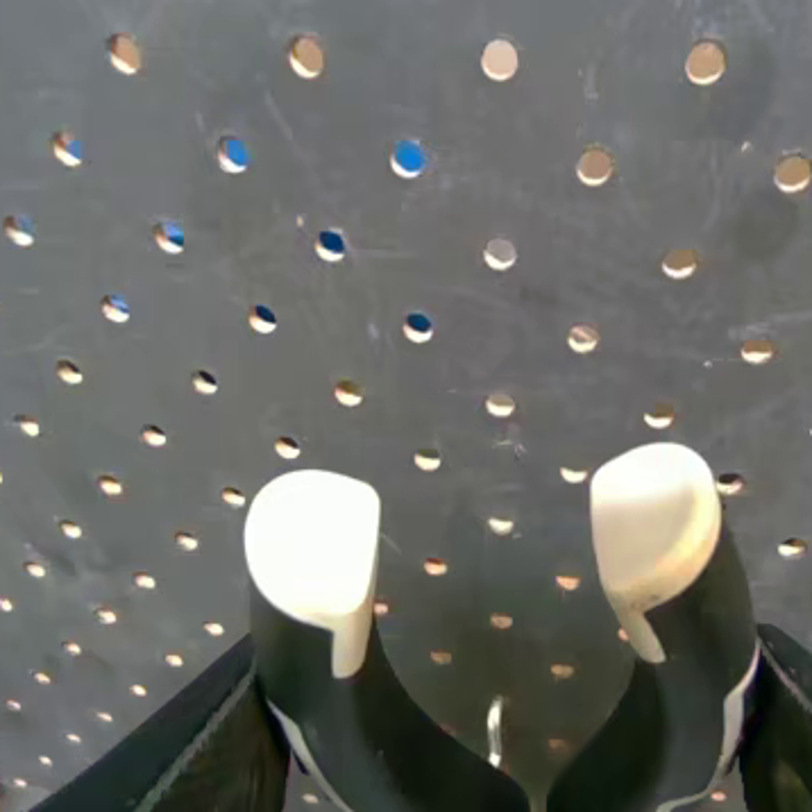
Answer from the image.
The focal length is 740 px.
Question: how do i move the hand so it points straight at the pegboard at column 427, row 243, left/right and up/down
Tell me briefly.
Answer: 13 millimetres left and 48 millimetres up.

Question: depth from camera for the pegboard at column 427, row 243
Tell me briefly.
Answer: Close to 109 millimetres.

